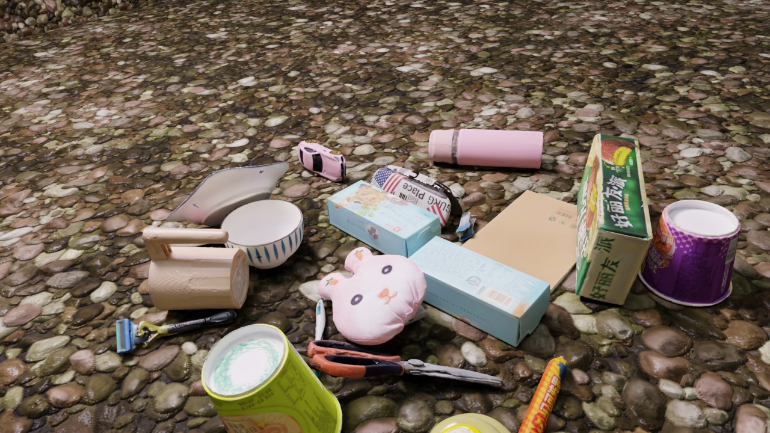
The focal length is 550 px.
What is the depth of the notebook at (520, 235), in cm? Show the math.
Edge pixels: (488, 222), (574, 266)
Real size ≈ 14.1 cm
Size in the image = sqrt((574 - 488)^2 + (266 - 222)^2) = 97 px
Distance = focal length * real size / size in the image = 550 * 14.1 / 97 = 79.9 cm
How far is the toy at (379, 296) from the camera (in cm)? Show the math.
Edge pixels: (338, 331), (412, 260)
Real size ≈ 12.4 cm
Size in the image = sqrt((412 - 338)^2 + (331 - 260)^2) = 103 px
Distance = focal length * real size / size in the image = 550 * 12.4 / 103 = 66.2 cm
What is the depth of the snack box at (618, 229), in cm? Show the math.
Edge pixels: (618, 136), (612, 304)
Real size ≈ 22.6 cm
Size in the image = sqrt((618 - 612)^2 + (304 - 136)^2) = 168 px
Distance = focal length * real size / size in the image = 550 * 22.6 / 168 = 74.0 cm
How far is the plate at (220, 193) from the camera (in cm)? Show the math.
Edge pixels: (171, 221), (282, 162)
Real size ≈ 19.2 cm
Size in the image = sqrt((282 - 171)^2 + (221 - 162)^2) = 126 px
Distance = focal length * real size / size in the image = 550 * 19.2 / 126 = 83.8 cm
